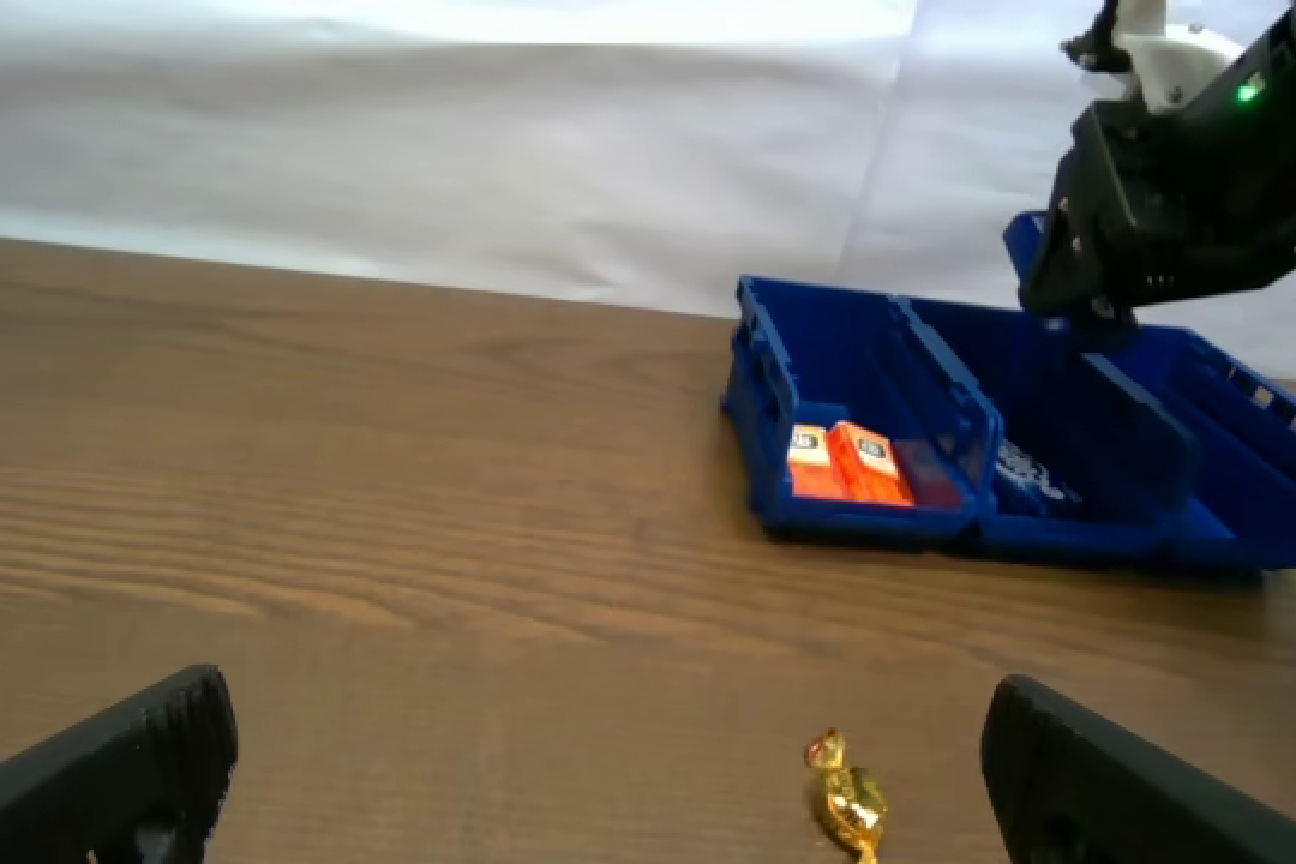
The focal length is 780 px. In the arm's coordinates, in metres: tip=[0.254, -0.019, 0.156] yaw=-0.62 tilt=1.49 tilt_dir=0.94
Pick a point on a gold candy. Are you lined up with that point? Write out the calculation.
Gold candy: pixel (853, 812)
Spot straight below the gripper: below the image
Gap right in the image ≈ 0.106 m
Gap up in the image ≈ 0.096 m
Image right, in the arm's axes = (cos(yaw), sin(yaw)) = (cos(-0.62), sin(-0.62)) = (0.814, -0.581)
Image up, in the arm's axes = (-sin(yaw), cos(yaw)) = (0.581, 0.814)
Move = gap right * image right + gap up * image up = 0.106 * (0.814, -0.581) + 0.096 * (0.581, 0.814) = (0.142, 0.017) m
Goal = tip + move = (0.254, -0.019) + (0.142, 0.017) = (0.396, -0.002) m
Length of the move = sqrt(0.142^2 + 0.017^2) = 0.143 m
Lined up (within 0.02 m)? 0.143 >= 0.02, so no
